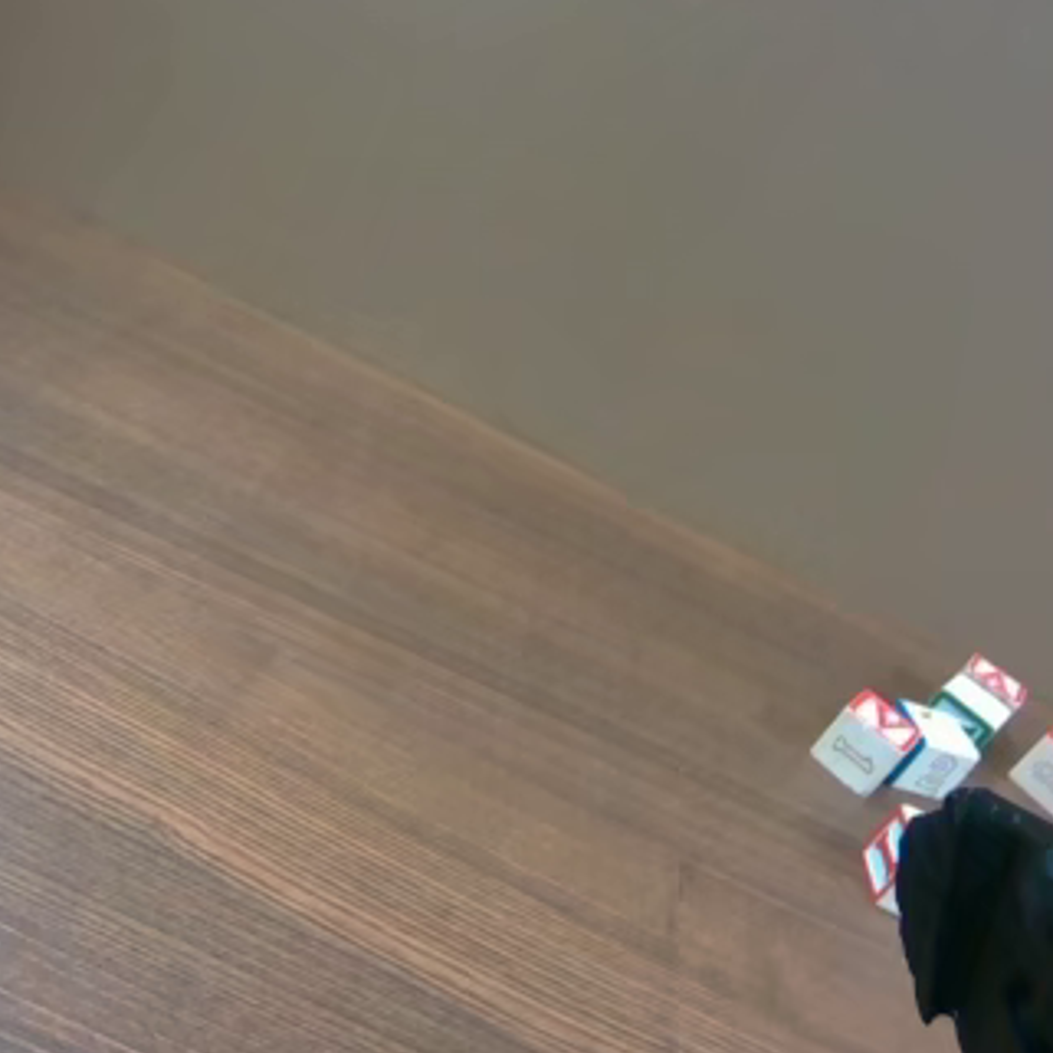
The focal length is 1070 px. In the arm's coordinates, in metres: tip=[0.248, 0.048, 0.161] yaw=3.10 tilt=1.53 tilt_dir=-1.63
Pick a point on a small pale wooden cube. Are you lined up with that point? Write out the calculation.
Small pale wooden cube: pixel (864, 746)
Going straight down, the gripper lands: below the image
Offset right in the image ≈ 0.277 m
Offset up in the image ≈ 0.281 m
Image right, in the arm's axes = (cos(yaw), sin(yaw)) = (cos(3.10), sin(3.10)) = (-0.999, 0.042)
Image up, in the arm's axes = (-sin(yaw), cos(yaw)) = (-0.042, -0.999)
Move = offset right · image right + offset up · image up = 0.277 · (-0.999, 0.042) + 0.281 · (-0.042, -0.999) = (-0.289, -0.269) m
Goal = tip + move = (0.248, 0.048) + (-0.289, -0.269) = (-0.041, -0.221) m
Distance to move = √((-0.289)² + (-0.269)²) = 0.395 m
Lined up (within 0.02 m)? 0.395 ≥ 0.02, so no
